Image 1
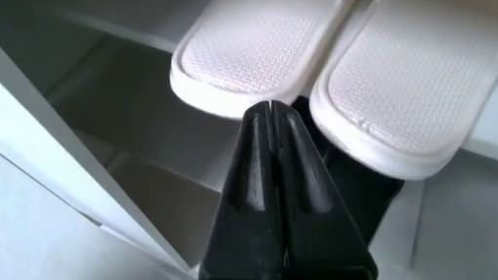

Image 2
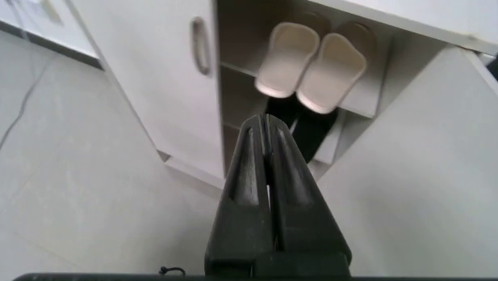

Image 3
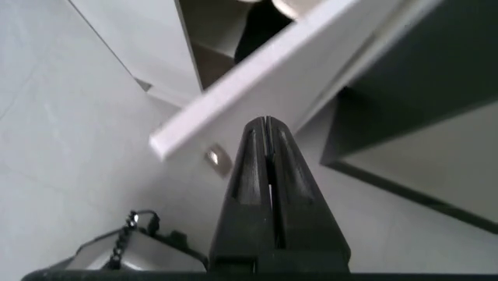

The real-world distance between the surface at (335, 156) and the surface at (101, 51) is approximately 40.3 inches.
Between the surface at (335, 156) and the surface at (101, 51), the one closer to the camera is the surface at (335, 156).
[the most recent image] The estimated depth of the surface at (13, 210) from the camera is 37.8 inches.
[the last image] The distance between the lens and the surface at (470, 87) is 15.8 inches.
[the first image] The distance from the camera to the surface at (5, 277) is 27.1 inches.
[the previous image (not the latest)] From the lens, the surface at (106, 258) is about 36.3 inches away.
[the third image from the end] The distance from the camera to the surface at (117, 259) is 26.6 inches.
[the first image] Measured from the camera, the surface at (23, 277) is 27.0 inches away.
